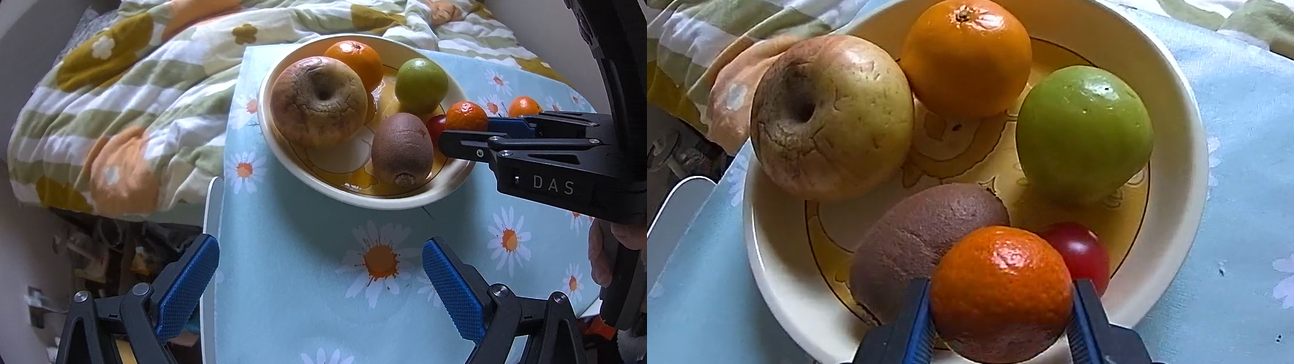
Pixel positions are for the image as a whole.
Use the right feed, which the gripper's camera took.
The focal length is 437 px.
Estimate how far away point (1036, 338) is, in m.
0.102
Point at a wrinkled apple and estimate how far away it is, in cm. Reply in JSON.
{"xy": [831, 118], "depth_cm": 15.0}
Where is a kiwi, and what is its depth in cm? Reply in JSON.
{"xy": [919, 245], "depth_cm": 14.2}
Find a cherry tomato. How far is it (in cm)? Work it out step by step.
Location: (1079, 249)
Opposite edges: (1059, 222), (1107, 286)
Span in the image = sqrt((1107 - 1059)^2 + (286 - 222)^2) = 80 px
Physical span: about 2.8 cm
Depth = focal length * physical span / span in the image = 437 * 2.8 / 80 = 15.3 cm
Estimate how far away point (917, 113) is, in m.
0.215
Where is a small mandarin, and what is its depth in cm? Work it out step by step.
Location: (1001, 292)
Opposite edges: (929, 295), (1072, 295)
Span in the image = 1072 - 929 = 143 px
Physical span: about 3.6 cm
Depth = focal length * physical span / span in the image = 437 * 3.6 / 143 = 11.0 cm
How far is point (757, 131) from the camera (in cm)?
16.0
